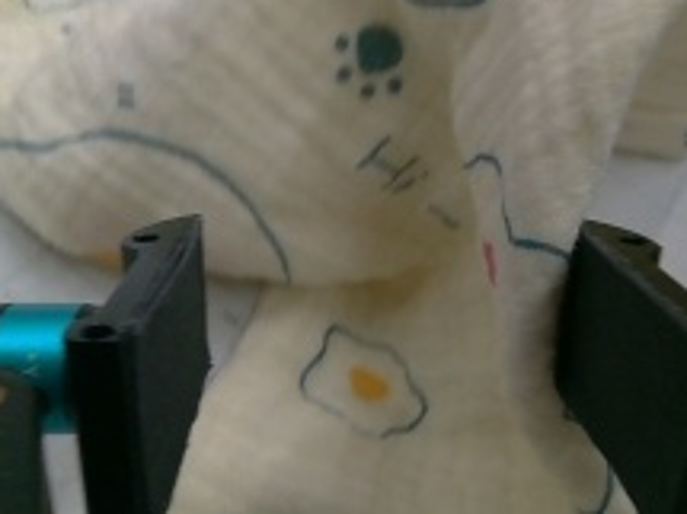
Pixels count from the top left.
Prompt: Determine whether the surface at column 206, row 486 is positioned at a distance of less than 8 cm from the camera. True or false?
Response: False

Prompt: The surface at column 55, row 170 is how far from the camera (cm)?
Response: 15.2 cm

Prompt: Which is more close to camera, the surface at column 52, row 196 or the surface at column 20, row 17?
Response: The surface at column 52, row 196

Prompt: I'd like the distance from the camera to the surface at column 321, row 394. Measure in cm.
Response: 13.8 cm

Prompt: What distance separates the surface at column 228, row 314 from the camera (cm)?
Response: 15.5 cm

